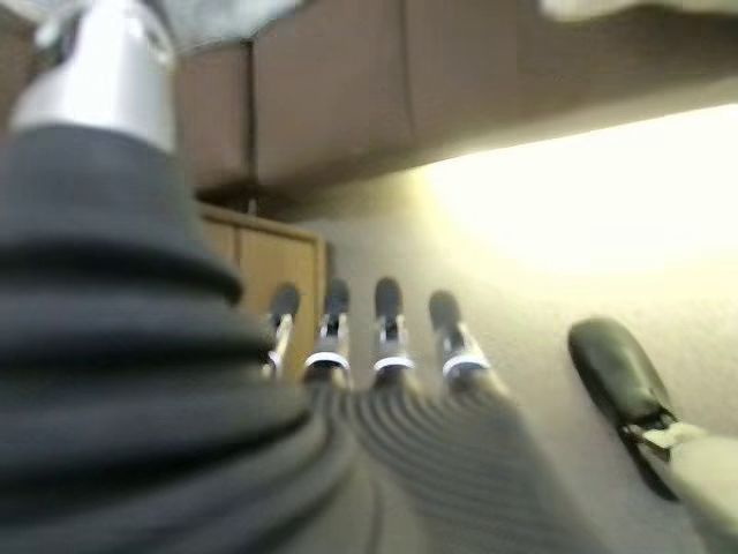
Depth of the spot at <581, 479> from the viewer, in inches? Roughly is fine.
Roughly 13 in from the viewpoint.
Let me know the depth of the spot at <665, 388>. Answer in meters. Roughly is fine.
I'd say 0.30 m.
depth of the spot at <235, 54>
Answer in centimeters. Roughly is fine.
I'd estimate 38 cm.
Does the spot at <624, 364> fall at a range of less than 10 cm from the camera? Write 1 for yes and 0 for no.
0
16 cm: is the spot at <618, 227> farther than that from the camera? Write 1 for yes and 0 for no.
1
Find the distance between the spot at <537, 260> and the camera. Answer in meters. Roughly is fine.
I'd say 0.34 m.
